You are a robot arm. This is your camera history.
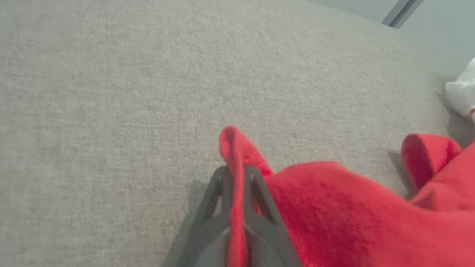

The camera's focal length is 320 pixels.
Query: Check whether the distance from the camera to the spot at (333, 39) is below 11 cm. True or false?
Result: false
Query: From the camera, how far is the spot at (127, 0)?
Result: 19.2 cm
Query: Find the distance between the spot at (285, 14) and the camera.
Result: 26.3 cm
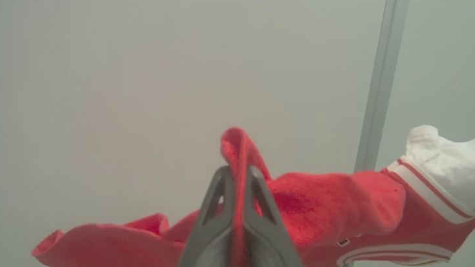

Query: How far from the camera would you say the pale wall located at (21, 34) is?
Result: 31.5 cm
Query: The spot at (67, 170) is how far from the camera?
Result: 35.0 cm
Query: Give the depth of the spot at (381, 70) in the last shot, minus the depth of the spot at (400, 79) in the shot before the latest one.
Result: 23.1 cm
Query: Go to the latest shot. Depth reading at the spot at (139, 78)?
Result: 35.4 cm
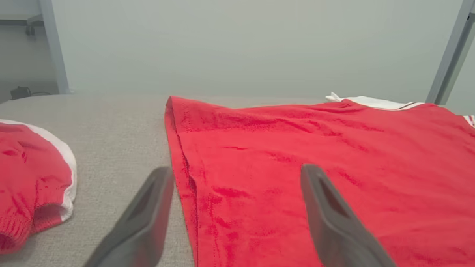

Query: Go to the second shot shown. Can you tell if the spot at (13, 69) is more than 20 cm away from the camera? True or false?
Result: true
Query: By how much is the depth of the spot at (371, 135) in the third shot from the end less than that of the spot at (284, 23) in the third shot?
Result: 57.4 cm
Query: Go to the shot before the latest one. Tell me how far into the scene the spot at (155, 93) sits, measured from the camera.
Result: 36.4 cm
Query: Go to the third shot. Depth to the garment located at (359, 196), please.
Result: 29.1 cm
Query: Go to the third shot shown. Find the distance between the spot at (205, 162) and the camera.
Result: 33.0 cm
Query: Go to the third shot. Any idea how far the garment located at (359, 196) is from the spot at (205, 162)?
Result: 15.4 cm
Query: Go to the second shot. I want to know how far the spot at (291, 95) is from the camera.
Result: 43.6 cm
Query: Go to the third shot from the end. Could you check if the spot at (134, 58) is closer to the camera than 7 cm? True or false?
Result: false
